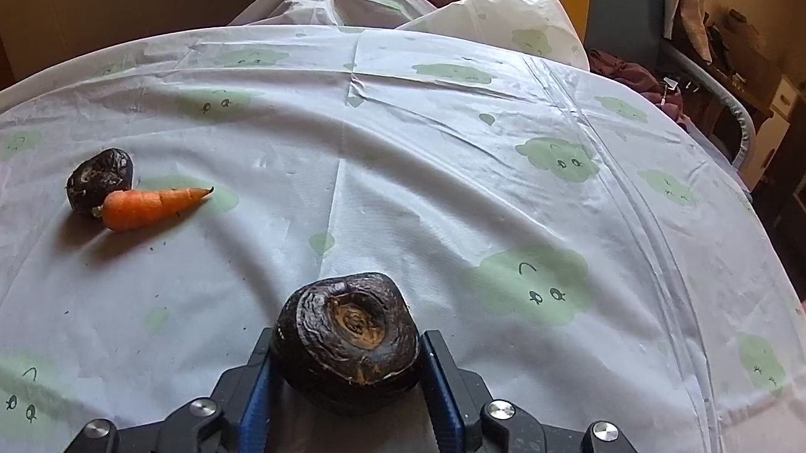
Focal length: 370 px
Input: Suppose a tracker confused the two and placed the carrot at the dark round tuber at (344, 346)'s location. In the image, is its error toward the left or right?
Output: Right
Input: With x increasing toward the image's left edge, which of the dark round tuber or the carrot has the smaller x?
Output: The dark round tuber
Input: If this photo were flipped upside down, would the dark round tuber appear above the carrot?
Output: Yes
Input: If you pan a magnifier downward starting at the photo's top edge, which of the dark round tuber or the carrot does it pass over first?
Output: The carrot
